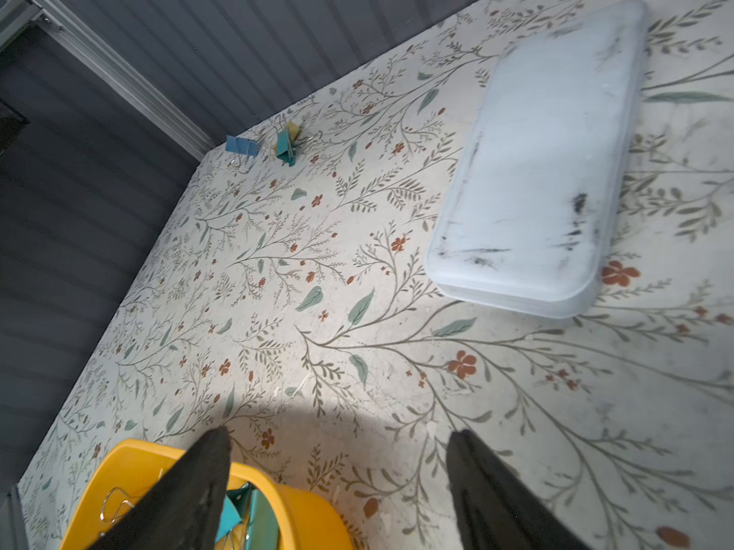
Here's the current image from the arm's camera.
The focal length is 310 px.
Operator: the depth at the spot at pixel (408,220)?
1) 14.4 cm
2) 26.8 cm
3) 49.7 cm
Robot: 2
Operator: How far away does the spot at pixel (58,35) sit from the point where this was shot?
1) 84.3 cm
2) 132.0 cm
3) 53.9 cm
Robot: 3
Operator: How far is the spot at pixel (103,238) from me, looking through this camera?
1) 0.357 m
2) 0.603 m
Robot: 2
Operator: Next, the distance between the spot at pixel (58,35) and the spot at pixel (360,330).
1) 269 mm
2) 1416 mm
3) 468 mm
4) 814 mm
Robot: 4
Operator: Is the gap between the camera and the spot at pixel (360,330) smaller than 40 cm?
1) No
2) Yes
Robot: 2
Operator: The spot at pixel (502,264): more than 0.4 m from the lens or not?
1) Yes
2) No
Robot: 2
